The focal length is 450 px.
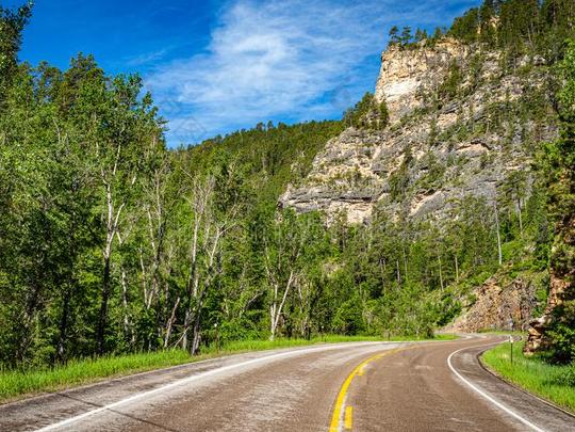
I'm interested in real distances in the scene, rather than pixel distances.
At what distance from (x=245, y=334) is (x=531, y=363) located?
19.2 meters

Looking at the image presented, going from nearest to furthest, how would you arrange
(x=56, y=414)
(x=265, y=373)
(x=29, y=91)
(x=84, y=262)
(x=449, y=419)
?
(x=56, y=414)
(x=449, y=419)
(x=265, y=373)
(x=84, y=262)
(x=29, y=91)

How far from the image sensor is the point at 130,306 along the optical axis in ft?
79.5

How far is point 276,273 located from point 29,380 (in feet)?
90.4

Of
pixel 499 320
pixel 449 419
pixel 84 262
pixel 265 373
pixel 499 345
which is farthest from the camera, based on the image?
pixel 499 320

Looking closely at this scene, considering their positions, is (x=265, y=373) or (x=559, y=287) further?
(x=559, y=287)

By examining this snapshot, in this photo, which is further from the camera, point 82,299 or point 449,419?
point 82,299

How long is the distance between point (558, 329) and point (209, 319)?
68.2 ft

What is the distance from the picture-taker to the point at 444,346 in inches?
1292

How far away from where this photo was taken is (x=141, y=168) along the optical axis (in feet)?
73.7

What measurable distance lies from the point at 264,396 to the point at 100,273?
51.7 feet

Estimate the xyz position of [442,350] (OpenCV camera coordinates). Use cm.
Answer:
(952, 827, 2788)

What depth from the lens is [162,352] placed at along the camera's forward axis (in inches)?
633

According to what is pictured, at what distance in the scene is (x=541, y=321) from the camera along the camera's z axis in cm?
2267

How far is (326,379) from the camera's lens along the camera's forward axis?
12427 mm

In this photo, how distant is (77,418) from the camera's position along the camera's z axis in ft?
21.5

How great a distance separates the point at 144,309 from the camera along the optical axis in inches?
957

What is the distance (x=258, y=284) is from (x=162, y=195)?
17443mm

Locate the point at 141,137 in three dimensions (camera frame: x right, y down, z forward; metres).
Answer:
(-7.25, -3.90, 21.95)

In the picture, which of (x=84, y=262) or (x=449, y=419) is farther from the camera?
(x=84, y=262)

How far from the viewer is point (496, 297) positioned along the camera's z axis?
63.6 meters

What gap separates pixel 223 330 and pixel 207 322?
1342mm

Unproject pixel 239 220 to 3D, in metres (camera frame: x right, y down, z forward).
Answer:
(-3.04, 0.26, 27.85)
